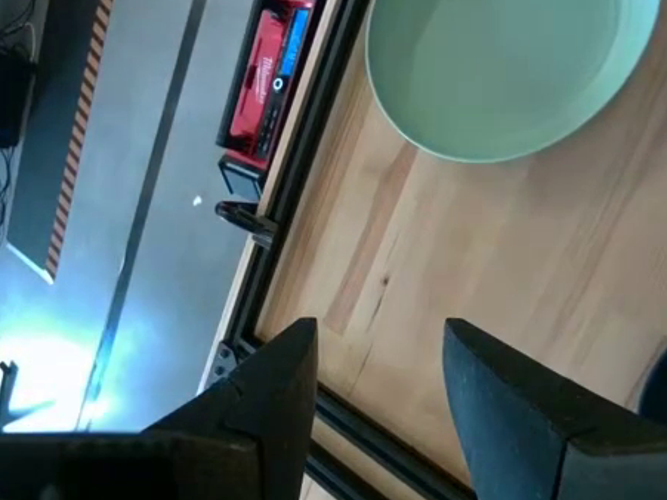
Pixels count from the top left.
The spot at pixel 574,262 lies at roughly 331mm from the camera.
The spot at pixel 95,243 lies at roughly 2182mm from the camera.
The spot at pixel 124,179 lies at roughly 2055mm from the camera.
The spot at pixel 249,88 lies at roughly 1094mm from the camera.
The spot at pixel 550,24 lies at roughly 338mm from the camera.
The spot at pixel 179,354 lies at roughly 1878mm from the camera.
